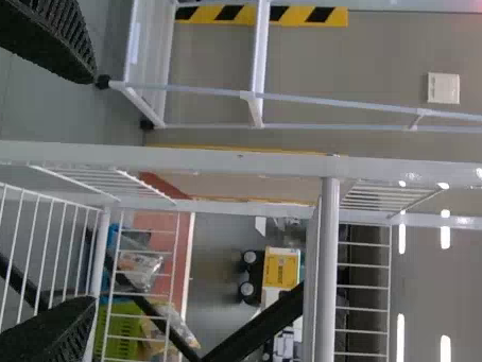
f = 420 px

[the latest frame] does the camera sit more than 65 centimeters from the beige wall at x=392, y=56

Yes.

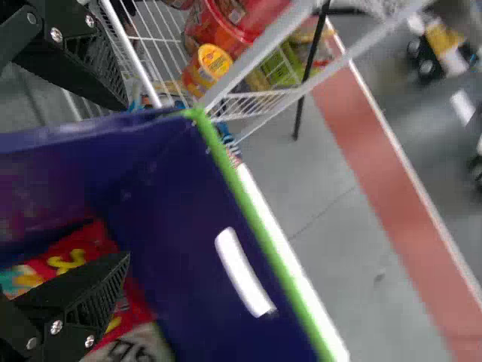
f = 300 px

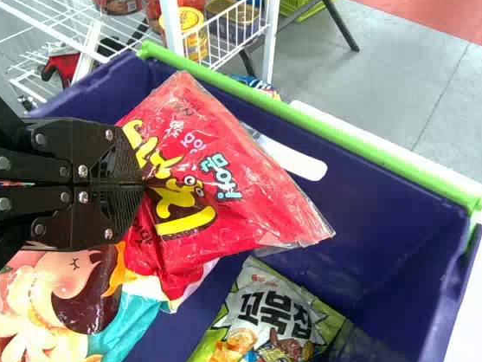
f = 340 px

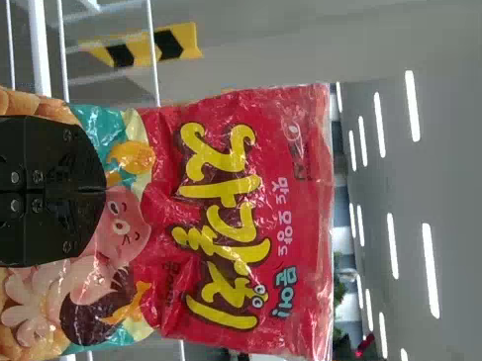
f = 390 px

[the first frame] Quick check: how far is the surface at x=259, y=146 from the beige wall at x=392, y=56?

About 64 centimeters.

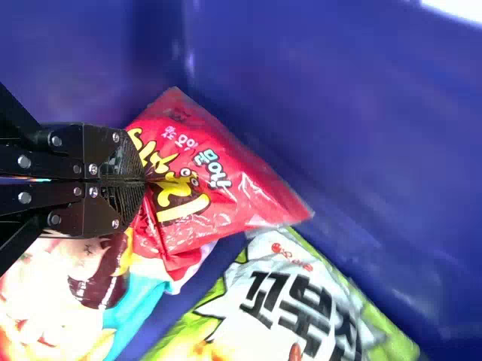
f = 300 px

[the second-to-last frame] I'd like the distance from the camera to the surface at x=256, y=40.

About 140 centimeters.

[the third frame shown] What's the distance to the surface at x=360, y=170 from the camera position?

The camera is 31 centimeters from the surface at x=360, y=170.

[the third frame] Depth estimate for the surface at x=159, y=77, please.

Somewhere near 38 centimeters.

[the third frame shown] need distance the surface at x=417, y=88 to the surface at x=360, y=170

Straight line: 165 centimeters.

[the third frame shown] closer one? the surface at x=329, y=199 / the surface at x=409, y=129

I'd say the surface at x=329, y=199.

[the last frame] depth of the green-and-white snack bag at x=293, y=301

Its depth is about 26 centimeters.

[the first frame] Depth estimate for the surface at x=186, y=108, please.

170 centimeters, roughly.

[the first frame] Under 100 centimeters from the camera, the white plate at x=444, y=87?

No.

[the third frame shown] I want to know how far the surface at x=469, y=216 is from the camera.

I'd estimate 26 centimeters.

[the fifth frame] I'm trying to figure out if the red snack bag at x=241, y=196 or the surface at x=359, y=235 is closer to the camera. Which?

The red snack bag at x=241, y=196.

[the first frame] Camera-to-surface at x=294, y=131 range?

Maybe 161 centimeters.

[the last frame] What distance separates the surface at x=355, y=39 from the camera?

It's 17 centimeters away.

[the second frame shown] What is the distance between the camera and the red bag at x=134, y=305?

That's 46 centimeters.

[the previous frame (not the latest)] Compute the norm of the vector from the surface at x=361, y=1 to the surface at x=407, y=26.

25 centimeters

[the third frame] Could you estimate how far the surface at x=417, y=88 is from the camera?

Depth: 168 centimeters.

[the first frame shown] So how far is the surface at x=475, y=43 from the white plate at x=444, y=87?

That's roughly 24 centimeters.

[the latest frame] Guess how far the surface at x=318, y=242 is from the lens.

Maybe 31 centimeters.

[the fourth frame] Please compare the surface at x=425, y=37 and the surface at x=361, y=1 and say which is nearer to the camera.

That's the surface at x=361, y=1.

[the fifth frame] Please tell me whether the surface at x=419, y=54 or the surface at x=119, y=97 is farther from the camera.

The surface at x=119, y=97 is further away.

